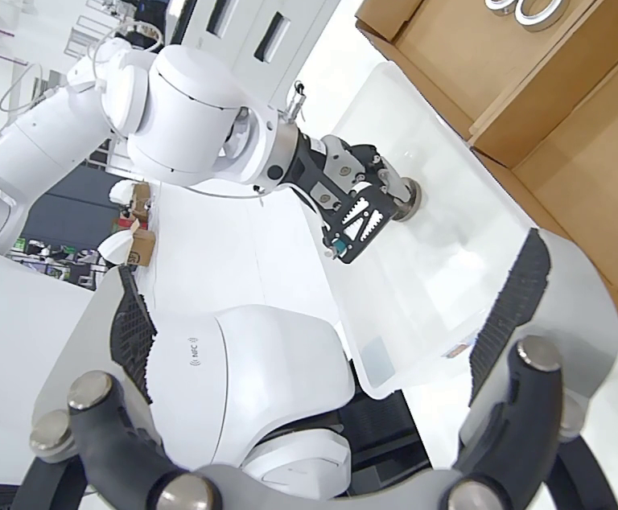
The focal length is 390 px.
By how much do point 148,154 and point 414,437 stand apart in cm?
53.9

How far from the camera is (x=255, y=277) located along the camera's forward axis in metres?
2.512

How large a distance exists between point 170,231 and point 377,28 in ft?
14.070

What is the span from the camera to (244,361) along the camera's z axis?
493 mm

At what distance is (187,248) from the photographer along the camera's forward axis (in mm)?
3836

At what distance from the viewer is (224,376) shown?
47.7cm

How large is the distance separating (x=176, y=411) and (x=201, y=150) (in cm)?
28.5

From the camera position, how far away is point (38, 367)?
37.7 cm

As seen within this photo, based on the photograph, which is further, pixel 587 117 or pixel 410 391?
pixel 410 391

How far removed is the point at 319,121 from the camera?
2.356 feet

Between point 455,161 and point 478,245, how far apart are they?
0.105 metres

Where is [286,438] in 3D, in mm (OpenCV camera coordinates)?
(-31, 225, 481)

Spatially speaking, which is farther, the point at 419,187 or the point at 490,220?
the point at 419,187

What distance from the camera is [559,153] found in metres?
0.321

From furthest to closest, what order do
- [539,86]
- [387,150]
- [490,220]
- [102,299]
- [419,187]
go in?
[387,150], [419,187], [490,220], [539,86], [102,299]

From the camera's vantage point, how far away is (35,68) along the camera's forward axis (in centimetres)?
599.6

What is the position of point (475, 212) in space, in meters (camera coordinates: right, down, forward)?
(0.168, -0.044, 0.386)

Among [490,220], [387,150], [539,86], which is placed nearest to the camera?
[539,86]

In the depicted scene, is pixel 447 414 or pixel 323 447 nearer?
pixel 447 414

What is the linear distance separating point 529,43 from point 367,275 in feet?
1.002

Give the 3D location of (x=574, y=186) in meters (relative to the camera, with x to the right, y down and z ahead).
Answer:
(0.223, -0.058, 0.306)

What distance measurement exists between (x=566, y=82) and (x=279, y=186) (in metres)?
0.268

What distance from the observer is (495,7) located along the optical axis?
1.285ft
